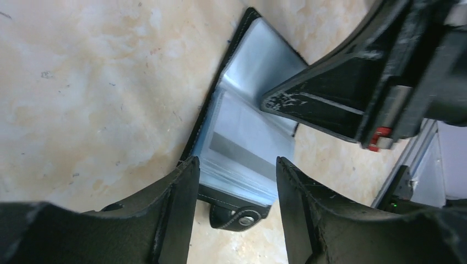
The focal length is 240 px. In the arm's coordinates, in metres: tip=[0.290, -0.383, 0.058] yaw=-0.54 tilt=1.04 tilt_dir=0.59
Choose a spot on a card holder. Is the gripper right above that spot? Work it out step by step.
Card holder: pixel (231, 132)
Going straight down, the gripper lands at: (221, 160)
Gap right in the picture ≈ 0.011 m
Gap up in the picture ≈ 0.020 m
Picture right, in the arm's axes = (cos(yaw), sin(yaw)) = (cos(-0.54), sin(-0.54)) = (0.858, -0.514)
Picture up, in the arm's axes = (-sin(yaw), cos(yaw)) = (0.514, 0.858)
Move = gap right × picture right + gap up × picture up = 0.011 × (0.858, -0.514) + 0.020 × (0.514, 0.858) = (0.020, 0.012) m
Target = tip + move = (0.290, -0.383) + (0.020, 0.012) = (0.310, -0.371) m
Length of the move = √(0.020² + 0.012²) = 0.023 m
Lined up (within 0.02 m)? 0.023 ≥ 0.02, so no
